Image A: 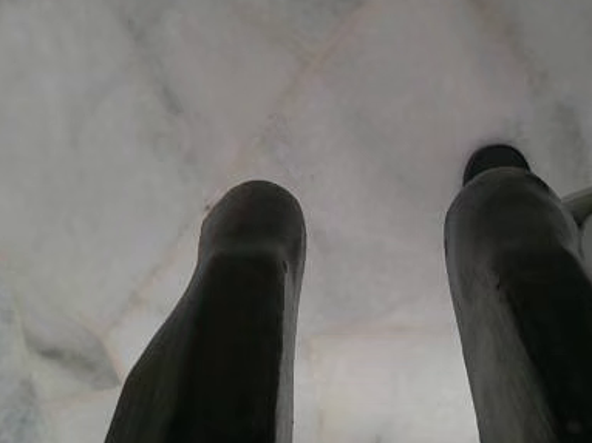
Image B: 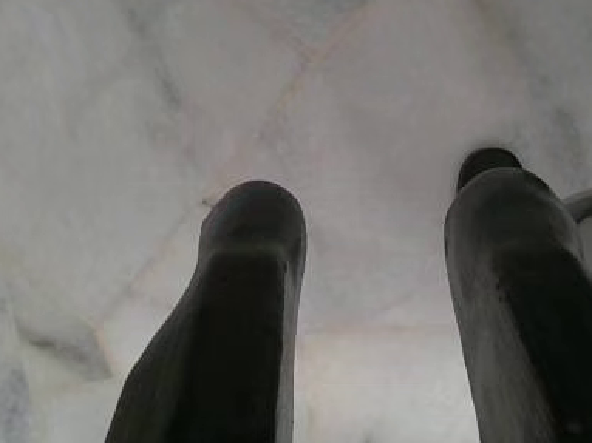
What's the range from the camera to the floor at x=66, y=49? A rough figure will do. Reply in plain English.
It's about 63 centimetres away.
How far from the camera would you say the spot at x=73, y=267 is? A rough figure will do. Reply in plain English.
Its depth is about 66 centimetres.
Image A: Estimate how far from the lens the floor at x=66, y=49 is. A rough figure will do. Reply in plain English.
I'd estimate 63 centimetres.
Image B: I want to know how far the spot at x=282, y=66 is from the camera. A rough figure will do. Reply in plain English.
59 centimetres or so.
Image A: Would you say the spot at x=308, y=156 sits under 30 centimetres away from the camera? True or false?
False.
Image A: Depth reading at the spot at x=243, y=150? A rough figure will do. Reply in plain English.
Somewhere near 61 centimetres.
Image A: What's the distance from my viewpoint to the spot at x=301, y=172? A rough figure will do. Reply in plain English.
The spot at x=301, y=172 sits about 61 centimetres away.
